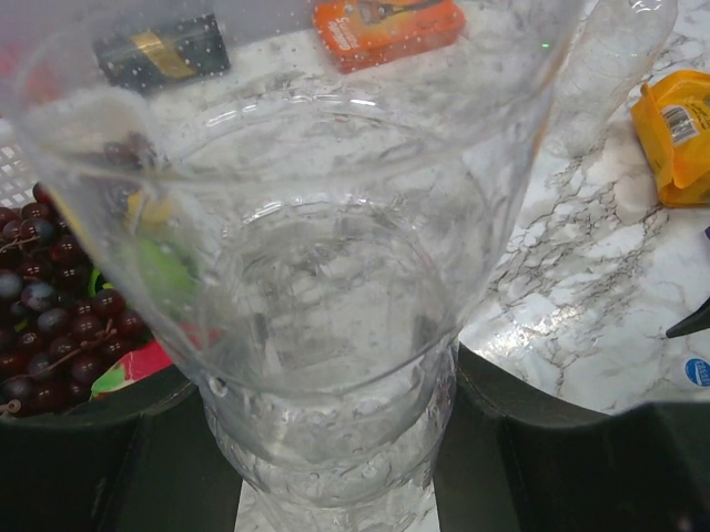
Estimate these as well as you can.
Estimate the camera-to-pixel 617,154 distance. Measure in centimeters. About 48.7 centimetres
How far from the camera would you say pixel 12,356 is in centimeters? About 29.0 centimetres
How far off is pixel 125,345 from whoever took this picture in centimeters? About 30.3 centimetres
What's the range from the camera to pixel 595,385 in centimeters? About 38.0 centimetres
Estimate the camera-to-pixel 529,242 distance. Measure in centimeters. About 43.8 centimetres
